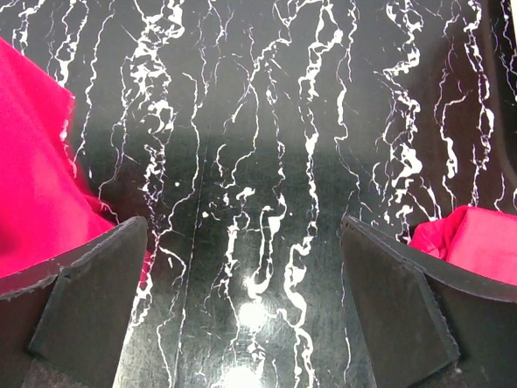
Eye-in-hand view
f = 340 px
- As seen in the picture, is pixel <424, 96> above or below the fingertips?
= Above.
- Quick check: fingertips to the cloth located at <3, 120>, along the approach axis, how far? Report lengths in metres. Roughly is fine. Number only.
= 0.08
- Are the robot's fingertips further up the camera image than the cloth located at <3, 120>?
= No.
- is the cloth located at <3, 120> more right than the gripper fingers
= No.
